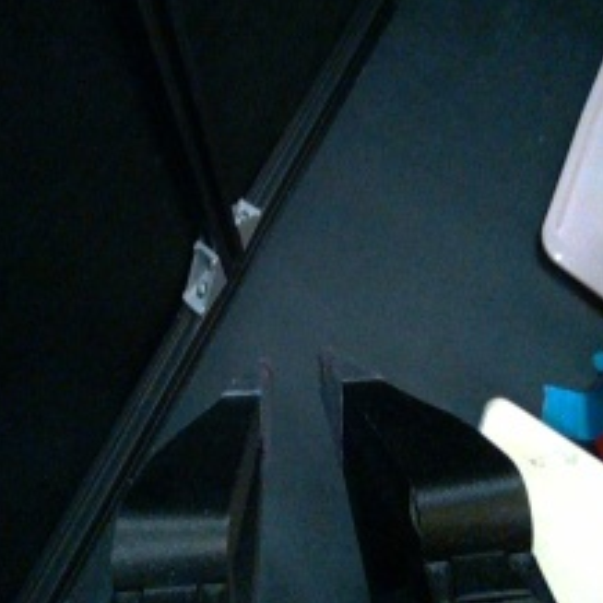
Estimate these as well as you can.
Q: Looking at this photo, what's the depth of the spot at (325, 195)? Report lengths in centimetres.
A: roughly 34.9cm
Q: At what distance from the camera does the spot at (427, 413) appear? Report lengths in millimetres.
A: roughly 96mm
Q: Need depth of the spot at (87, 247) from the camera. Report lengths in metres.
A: roughly 0.211m
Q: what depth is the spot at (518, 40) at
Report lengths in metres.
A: roughly 0.391m
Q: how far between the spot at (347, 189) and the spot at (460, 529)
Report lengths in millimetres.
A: roughly 295mm
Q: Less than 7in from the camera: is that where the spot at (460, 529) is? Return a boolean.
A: true
